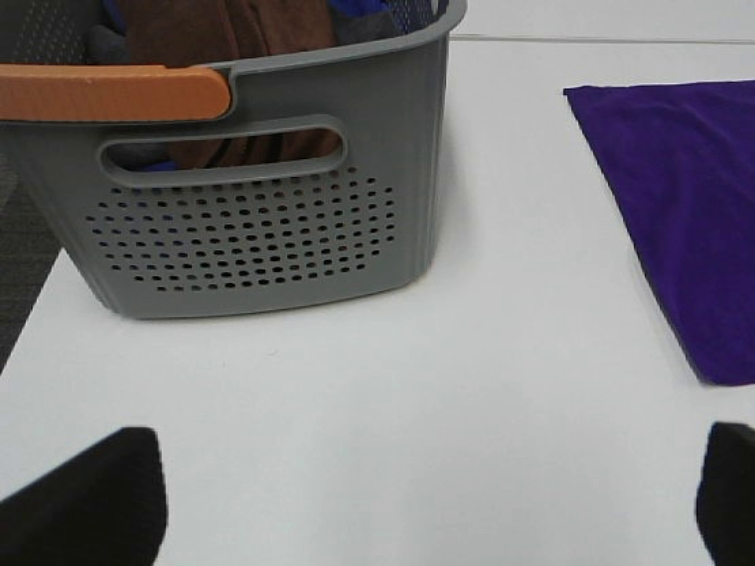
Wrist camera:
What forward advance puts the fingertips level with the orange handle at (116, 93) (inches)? 8.2 in
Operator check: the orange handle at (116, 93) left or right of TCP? Left
